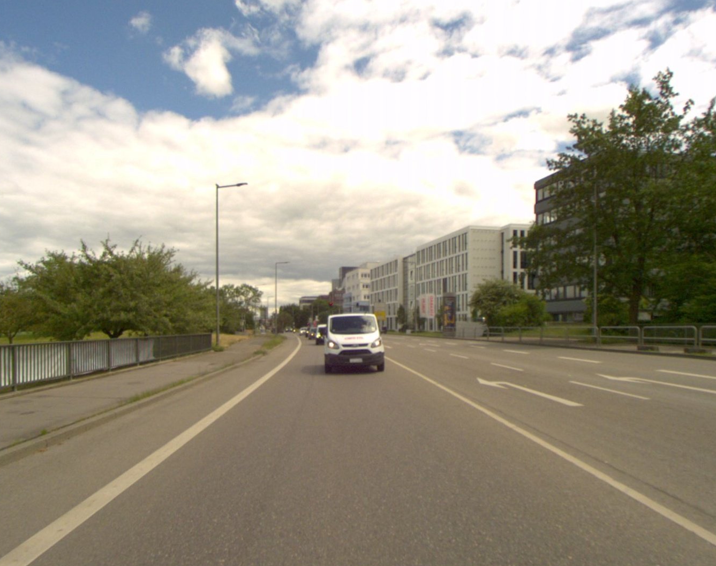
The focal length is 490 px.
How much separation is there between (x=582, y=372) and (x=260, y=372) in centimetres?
1078

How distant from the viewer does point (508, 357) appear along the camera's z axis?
69.7ft

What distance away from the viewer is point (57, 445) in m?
6.31

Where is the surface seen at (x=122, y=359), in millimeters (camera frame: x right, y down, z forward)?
(-7588, 2457, 15183)

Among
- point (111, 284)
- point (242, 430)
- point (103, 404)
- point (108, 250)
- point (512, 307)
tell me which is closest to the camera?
point (242, 430)

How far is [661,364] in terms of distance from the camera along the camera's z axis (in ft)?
53.9

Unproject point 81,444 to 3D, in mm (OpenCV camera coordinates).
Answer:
(-4048, 2353, 6749)

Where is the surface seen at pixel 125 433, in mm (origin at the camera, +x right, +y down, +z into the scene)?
(-3737, 2411, 7462)

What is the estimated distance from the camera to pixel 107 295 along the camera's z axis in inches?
935

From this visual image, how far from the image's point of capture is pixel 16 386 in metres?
9.93

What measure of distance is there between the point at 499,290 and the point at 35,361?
1684 inches

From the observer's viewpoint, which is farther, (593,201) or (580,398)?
(593,201)

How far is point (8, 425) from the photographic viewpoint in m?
7.45

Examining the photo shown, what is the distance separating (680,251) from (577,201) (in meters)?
7.76

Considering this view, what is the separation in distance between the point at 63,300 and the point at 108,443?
21642 mm

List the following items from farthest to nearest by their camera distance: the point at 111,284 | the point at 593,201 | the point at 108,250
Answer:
the point at 593,201 > the point at 108,250 > the point at 111,284

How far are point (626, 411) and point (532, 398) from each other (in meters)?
1.98

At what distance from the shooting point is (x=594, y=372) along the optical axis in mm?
14670

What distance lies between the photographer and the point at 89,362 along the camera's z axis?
13.1 m

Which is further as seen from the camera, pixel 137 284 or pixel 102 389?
pixel 137 284

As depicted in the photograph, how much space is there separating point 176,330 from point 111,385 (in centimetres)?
1306

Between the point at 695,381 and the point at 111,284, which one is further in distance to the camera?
the point at 111,284

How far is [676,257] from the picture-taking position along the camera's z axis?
29566mm
